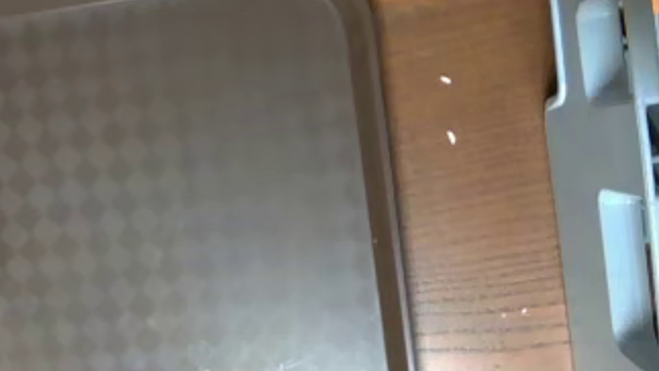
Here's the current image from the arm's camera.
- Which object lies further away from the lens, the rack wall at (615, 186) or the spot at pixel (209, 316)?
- the spot at pixel (209, 316)
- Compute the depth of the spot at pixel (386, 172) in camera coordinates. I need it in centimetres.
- around 31.8 cm
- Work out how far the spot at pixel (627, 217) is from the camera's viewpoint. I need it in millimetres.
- around 242 mm
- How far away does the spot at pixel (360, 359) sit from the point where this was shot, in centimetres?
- around 32.7 cm
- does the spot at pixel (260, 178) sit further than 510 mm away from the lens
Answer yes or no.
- no
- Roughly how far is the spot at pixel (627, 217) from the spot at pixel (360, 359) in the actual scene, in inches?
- around 5.7 in
